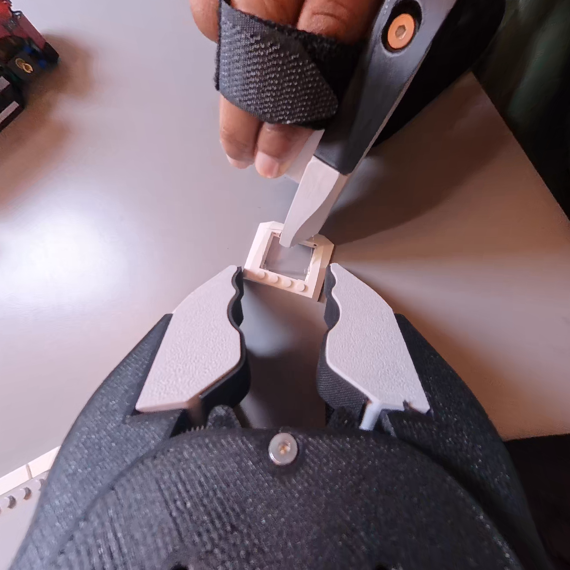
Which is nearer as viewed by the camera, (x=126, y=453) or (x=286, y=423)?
(x=126, y=453)

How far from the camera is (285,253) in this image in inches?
5.85

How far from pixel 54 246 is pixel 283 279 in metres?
0.15

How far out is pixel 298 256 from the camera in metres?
0.15

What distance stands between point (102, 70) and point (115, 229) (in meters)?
0.13

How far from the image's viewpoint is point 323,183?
100mm

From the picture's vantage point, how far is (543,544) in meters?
0.10

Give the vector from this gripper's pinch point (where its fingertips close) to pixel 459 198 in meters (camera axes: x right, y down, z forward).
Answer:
(0.112, -0.046, 0.008)

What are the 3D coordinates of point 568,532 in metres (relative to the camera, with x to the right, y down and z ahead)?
(0.120, 0.105, 0.101)

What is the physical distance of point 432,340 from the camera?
0.449ft

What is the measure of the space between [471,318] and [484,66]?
181 millimetres

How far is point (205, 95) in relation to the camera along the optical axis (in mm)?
172

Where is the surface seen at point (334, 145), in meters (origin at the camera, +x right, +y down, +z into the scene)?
(0.018, -0.052, 0.089)

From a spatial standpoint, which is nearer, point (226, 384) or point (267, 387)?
point (226, 384)

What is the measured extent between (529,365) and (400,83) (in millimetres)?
158

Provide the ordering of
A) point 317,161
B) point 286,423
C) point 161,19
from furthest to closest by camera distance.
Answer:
1. point 161,19
2. point 286,423
3. point 317,161

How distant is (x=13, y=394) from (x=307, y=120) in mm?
209

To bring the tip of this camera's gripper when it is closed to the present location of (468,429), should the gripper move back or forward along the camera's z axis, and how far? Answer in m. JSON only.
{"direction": "back", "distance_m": 0.087}

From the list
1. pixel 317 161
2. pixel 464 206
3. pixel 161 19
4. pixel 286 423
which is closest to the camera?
pixel 317 161

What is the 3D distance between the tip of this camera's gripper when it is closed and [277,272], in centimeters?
0.5

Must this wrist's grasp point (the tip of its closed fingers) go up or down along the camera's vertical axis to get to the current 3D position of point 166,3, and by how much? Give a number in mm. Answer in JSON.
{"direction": "up", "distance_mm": 214}

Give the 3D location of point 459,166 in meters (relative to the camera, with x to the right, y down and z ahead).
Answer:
(0.114, -0.078, 0.157)

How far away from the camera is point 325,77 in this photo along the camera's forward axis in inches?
2.87

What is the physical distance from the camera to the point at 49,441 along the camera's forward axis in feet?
0.43

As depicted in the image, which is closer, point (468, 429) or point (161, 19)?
point (468, 429)

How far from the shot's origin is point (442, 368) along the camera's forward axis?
71 millimetres

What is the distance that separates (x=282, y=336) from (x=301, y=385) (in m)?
0.03
